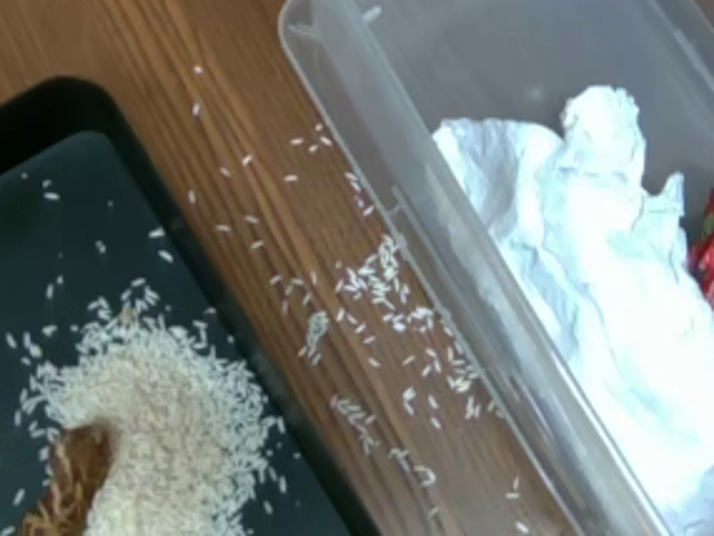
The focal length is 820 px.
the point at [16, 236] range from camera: 14.8 inches.
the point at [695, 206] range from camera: 15.8 inches.
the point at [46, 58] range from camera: 15.7 inches.
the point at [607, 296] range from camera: 13.5 inches.
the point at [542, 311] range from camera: 13.0 inches.
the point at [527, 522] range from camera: 14.6 inches.
